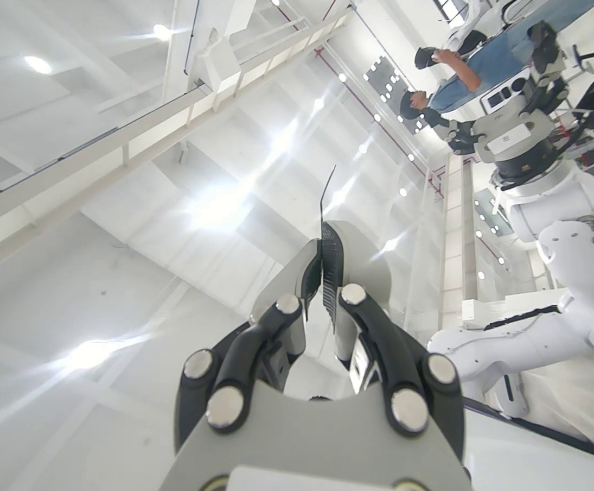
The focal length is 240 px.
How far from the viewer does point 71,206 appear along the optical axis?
149.92 inches

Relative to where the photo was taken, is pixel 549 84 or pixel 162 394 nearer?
pixel 549 84

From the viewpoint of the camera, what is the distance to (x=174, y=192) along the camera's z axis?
517.8 centimetres

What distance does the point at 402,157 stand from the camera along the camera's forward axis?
22.561 ft

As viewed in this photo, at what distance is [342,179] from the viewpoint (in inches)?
235.87

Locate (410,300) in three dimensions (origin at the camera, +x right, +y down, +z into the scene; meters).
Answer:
(3.036, 1.444, 6.139)

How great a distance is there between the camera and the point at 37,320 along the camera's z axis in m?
3.68

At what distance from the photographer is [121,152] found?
3928 mm

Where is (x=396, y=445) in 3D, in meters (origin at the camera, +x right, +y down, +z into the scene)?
(0.022, 0.044, 0.053)

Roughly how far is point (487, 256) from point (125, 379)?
8.02 meters

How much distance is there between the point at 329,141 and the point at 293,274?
6.68m

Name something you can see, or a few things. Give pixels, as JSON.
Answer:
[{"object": "thin black zip tie", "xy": [321, 212]}]

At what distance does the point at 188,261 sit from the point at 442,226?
665.8cm

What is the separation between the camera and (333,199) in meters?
5.74

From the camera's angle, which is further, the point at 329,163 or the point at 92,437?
the point at 329,163

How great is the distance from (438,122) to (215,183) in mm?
5686

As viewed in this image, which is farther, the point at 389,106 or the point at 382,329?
the point at 389,106

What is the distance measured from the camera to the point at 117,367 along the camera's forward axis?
4.17 metres
